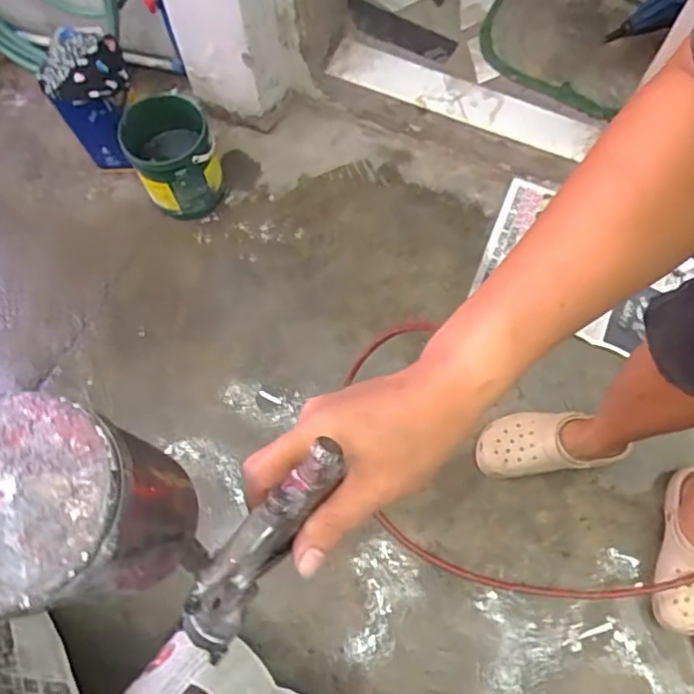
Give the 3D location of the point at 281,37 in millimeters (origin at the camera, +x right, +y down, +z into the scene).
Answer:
(-139, -658, 1229)

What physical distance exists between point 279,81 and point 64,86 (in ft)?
1.472

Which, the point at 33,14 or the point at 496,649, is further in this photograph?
the point at 33,14

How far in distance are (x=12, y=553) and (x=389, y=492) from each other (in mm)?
179

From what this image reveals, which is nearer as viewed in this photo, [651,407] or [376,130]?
[651,407]

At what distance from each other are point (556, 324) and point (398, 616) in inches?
33.40

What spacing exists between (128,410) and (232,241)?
0.427 m

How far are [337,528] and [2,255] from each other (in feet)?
3.996

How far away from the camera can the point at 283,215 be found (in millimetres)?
1286

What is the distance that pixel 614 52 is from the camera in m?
1.209

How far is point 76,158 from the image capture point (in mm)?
1412

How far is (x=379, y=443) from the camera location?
0.309 metres

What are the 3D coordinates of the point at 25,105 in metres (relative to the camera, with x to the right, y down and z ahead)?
(-0.785, -0.590, 1.412)

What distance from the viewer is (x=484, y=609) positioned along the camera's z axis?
3.381 ft

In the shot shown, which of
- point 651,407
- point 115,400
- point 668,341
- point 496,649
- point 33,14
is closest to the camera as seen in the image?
point 668,341

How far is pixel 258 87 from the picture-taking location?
4.198 ft

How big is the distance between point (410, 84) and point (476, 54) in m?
0.170

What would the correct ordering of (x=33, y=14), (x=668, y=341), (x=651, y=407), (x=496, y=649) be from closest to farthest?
1. (x=668, y=341)
2. (x=651, y=407)
3. (x=496, y=649)
4. (x=33, y=14)

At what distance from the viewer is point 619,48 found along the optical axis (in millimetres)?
1208

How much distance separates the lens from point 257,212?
129.3cm

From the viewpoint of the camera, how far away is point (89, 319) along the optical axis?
3.955ft

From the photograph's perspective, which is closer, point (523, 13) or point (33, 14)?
point (523, 13)

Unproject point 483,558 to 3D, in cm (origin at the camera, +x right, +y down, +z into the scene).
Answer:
(24.9, 38.7, 105.6)
